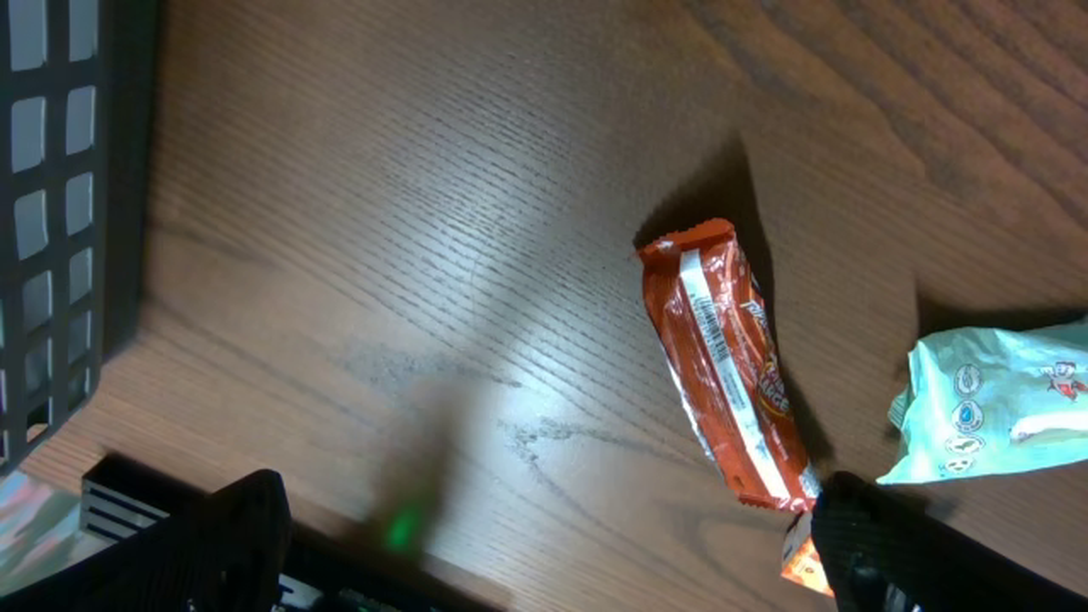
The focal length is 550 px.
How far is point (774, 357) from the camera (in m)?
0.252
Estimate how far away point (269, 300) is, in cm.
30.1
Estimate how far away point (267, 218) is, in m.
0.277
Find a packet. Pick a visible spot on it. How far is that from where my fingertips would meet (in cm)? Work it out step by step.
Where the fingertips would meet: at (542, 502), depth ~ 9.5 cm
Packet: at (701, 291), depth ~ 23.4 cm
Ahead = object depth - fingertip depth = 23.4 - 9.5 = 13.9 cm
Right of the fingertips ~ 6.6 cm
Down from the fingertips ~ -4.0 cm
Total distance = sqrt(ahead**2 + right**2 + down**2) = sqrt(13.9**2 + 6.6**2 + (-4.0)**2) = 15.9 cm
